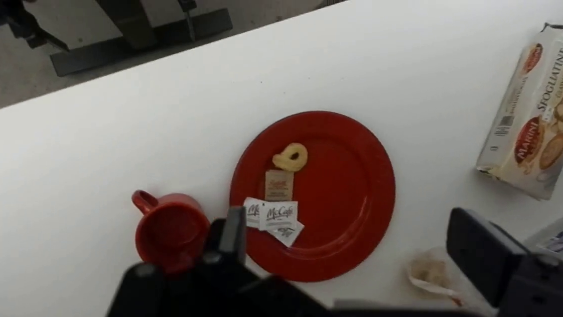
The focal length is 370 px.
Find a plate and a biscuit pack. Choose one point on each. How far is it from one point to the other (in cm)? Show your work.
Plate: at (340, 186), depth ≈ 57.3 cm
Biscuit pack: at (539, 115), depth ≈ 54.2 cm
Offset across the image ≈ 30.5 cm
Depth offset = 57.3 − 54.2 = 3.1 cm
Distance = √(offset across the image² + depth offset²) = √(30.5² + 3.1²) = 30.7 cm
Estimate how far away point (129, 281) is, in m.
0.103
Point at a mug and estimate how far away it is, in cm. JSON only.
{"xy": [172, 229], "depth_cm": 50.7}
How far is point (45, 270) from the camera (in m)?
0.503
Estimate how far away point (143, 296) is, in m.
0.096
